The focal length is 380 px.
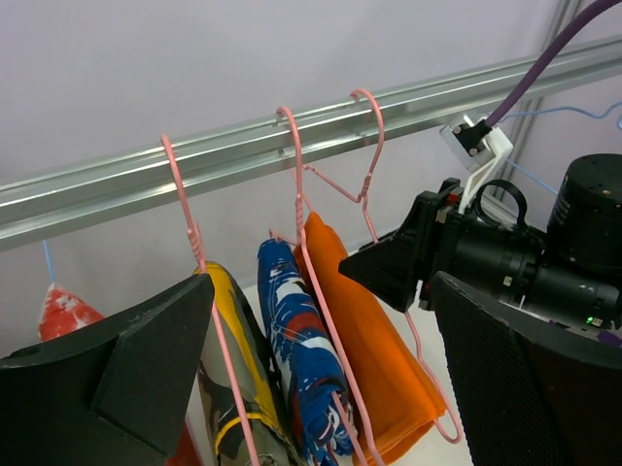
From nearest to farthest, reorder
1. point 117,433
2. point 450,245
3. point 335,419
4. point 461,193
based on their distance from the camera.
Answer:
point 117,433 → point 450,245 → point 461,193 → point 335,419

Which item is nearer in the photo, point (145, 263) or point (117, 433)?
point (117, 433)

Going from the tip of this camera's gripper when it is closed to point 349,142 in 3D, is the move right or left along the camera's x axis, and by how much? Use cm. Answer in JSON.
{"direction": "right", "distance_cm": 2.4}

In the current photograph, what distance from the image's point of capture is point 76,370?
69 millimetres

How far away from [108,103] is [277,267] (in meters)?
0.314

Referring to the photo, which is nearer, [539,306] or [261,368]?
[539,306]

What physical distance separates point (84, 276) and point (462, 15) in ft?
2.612

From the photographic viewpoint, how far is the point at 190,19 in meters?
0.482

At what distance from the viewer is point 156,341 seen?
102 millimetres

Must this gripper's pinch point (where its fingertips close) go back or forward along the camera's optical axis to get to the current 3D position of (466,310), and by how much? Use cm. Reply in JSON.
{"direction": "back", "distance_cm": 3.6}

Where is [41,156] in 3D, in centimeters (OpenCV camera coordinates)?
(-36.6, -10.2, 50.0)

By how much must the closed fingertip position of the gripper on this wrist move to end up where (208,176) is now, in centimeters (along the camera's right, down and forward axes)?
(-7.1, -5.7, 9.8)

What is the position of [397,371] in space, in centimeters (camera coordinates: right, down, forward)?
(7.7, 13.2, 36.2)

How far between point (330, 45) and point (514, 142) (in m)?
0.584

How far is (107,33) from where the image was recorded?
1.481 ft

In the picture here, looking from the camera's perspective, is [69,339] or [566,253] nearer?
[69,339]

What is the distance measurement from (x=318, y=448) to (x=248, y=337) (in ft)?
0.414

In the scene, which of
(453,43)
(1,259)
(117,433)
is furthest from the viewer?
(453,43)

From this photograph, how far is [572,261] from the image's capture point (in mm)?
236

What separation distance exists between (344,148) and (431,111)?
83mm

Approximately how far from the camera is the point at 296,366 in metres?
0.353

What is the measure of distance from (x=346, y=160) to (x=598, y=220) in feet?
1.827

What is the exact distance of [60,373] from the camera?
2.58 inches

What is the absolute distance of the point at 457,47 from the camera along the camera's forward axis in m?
0.691

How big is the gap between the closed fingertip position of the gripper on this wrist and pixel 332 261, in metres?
0.299

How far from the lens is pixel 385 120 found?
11.42 inches

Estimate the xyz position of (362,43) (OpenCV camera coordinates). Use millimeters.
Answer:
(75, -306, 606)
